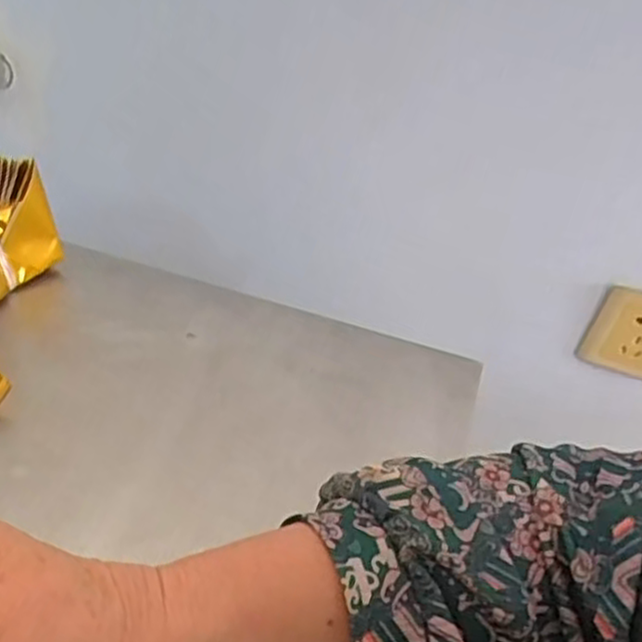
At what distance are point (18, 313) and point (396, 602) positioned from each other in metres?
0.334

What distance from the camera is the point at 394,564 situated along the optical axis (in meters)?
0.281

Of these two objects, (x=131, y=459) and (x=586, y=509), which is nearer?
(x=586, y=509)

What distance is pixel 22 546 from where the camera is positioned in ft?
0.738

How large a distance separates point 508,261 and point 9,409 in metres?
0.508

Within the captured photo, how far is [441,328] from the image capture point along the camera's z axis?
0.869 m

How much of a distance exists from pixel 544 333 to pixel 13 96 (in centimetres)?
64.4

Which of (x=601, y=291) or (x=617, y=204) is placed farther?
(x=601, y=291)

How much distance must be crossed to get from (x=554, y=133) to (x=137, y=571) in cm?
42.8

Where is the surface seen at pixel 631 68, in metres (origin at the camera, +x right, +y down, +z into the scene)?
(0.176, -0.144, 0.463)

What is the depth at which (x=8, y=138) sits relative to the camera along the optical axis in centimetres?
81.9

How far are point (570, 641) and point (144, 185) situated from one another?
68.1cm

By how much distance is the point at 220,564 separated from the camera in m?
0.261

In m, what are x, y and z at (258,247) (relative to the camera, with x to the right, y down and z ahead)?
(-0.075, -0.085, 0.871)

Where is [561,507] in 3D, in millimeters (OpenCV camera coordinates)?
(100, 78, 317)

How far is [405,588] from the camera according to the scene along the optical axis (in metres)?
0.277

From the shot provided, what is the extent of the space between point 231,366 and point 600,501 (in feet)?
0.760

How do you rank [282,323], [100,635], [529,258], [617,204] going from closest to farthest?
[100,635], [282,323], [617,204], [529,258]

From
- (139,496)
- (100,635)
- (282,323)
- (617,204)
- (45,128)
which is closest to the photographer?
(100,635)

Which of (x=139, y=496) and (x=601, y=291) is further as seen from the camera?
(x=601, y=291)

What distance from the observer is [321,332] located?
516 mm

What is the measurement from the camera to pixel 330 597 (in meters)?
0.265

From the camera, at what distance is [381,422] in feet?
1.483
